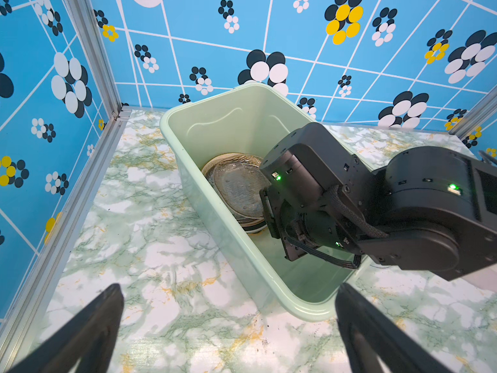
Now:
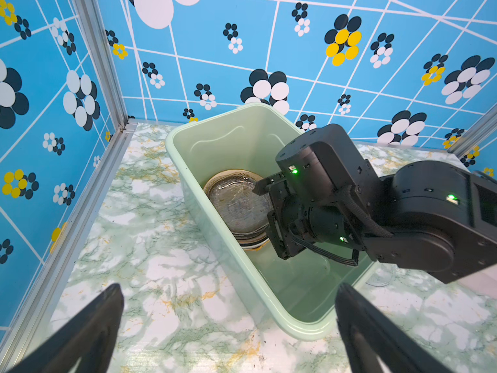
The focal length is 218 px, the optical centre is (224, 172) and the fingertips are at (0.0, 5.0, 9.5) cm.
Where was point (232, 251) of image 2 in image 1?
[234, 234]
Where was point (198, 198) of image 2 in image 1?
[197, 179]
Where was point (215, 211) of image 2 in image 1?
[214, 192]
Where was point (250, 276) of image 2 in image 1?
[254, 259]
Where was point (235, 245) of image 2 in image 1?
[237, 228]
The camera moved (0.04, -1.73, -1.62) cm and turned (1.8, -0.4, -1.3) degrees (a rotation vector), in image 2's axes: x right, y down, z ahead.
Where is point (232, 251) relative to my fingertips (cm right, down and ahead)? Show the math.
Same point in image 1: (234, 234)
Lens distortion: small, but non-square pixels can throw off triangulation
Estimated depth ≈ 27.5 cm
Right of the camera ≈ 1.0 cm
Down from the camera ≈ 9.4 cm
Offset = (right, down, depth) - fingertips = (1.0, 9.4, 27.5) - (0.0, 5.0, 9.5) = (1.0, 4.4, 18.0) cm
Between the fingers? no
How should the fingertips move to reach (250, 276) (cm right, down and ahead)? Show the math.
Same point in image 1: (254, 259)
Lens distortion: small, but non-square pixels can throw off triangulation
Estimated depth ≈ 25.7 cm
Right of the camera ≈ 3.1 cm
Down from the camera ≈ 11.6 cm
Offset = (right, down, depth) - fingertips = (3.1, 11.6, 25.7) - (0.0, 5.0, 9.5) = (3.1, 6.6, 16.2) cm
Between the fingers? no
